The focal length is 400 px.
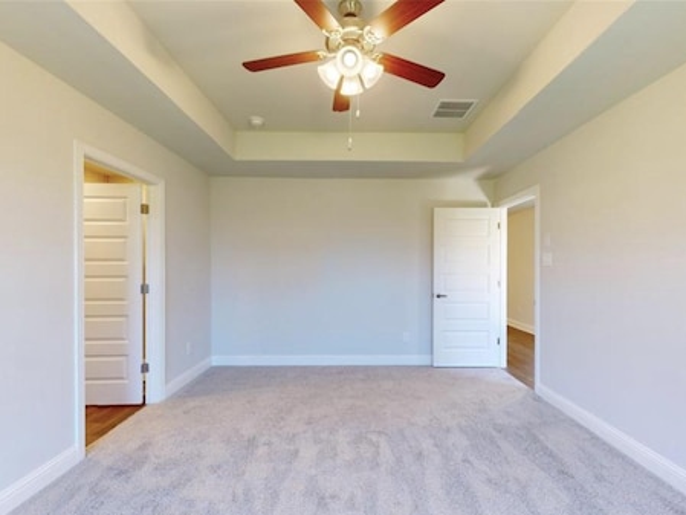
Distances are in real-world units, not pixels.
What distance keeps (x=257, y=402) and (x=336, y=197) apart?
259cm

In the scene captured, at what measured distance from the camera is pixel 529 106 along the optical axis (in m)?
2.74

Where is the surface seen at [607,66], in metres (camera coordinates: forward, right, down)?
(2.19, 1.49, -1.07)

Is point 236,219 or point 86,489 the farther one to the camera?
point 236,219

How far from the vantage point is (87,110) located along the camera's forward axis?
268cm

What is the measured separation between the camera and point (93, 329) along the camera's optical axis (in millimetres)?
3650

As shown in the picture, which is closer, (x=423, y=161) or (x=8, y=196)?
(x=8, y=196)

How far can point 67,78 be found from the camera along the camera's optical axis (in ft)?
7.88

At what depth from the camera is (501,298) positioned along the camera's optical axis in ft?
15.9

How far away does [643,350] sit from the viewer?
2.50m

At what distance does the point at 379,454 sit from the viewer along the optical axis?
266cm

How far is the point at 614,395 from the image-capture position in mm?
2764

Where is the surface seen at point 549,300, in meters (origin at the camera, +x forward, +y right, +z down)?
(3.68, 1.95, 0.40)

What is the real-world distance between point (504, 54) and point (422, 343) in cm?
344

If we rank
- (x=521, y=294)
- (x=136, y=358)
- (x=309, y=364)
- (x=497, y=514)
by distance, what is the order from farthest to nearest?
1. (x=521, y=294)
2. (x=309, y=364)
3. (x=136, y=358)
4. (x=497, y=514)

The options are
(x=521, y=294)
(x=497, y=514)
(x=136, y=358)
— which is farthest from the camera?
(x=521, y=294)

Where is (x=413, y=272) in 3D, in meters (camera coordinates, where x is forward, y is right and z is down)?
(5.04, 0.90, 0.19)

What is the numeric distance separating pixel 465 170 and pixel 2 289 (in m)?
4.18

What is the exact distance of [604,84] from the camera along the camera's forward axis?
2409 millimetres

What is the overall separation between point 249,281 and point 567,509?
3.94 metres

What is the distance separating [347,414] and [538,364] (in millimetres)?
1978

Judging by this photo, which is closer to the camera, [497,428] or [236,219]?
[497,428]

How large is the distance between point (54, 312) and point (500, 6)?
10.1 feet
